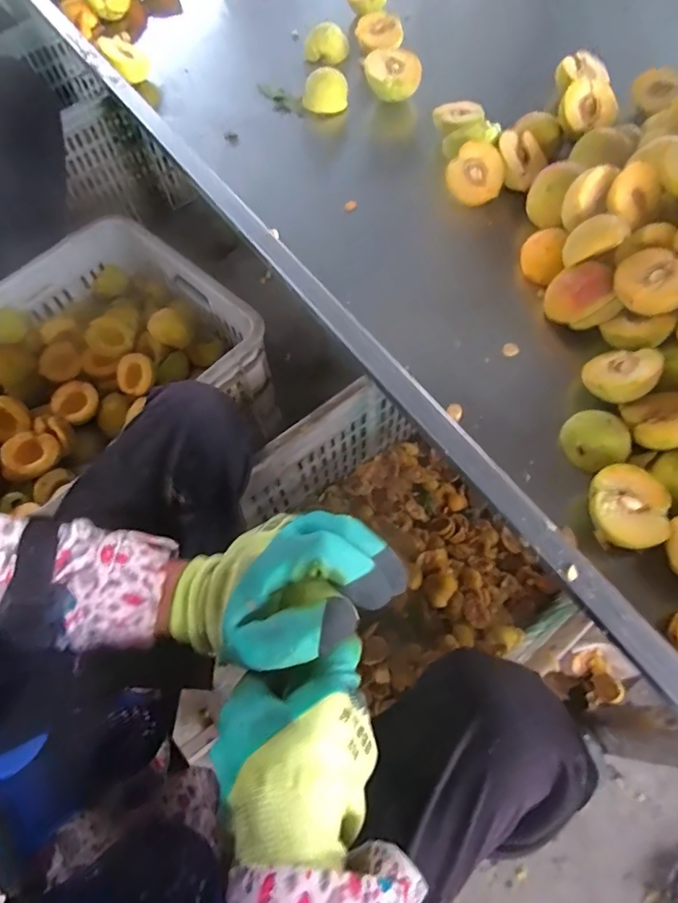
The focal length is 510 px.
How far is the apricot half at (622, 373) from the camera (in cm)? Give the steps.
Opposite edges: (581, 377), (662, 373)
Actual span ≈ 7.0 cm
Apparent span = √((662 − 581)² + (377 − 373)²) = 81 px
Distance from the camera = focal length × actual span / apparent span = 510 × 7.0 / 81 = 44.1 cm
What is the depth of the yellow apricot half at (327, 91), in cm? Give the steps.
Opposite edges: (325, 66), (325, 116)
Actual span ≈ 6.5 cm
Apparent span = 116 − 66 = 50 px
Distance from the camera = focal length × actual span / apparent span = 510 × 6.5 / 50 = 66.3 cm
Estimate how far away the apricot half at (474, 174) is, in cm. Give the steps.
Opposite edges: (474, 140), (474, 207)
Actual span ≈ 7.4 cm
Apparent span = 207 − 140 = 67 px
Distance from the camera = focal length × actual span / apparent span = 510 × 7.4 / 67 = 56.3 cm
